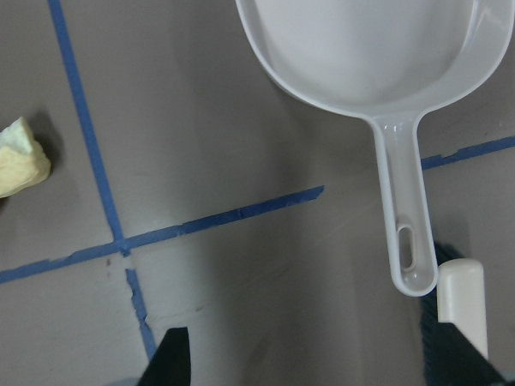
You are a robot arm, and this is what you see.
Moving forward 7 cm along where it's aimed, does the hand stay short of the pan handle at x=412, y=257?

Yes

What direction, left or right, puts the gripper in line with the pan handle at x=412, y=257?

I'd say right.

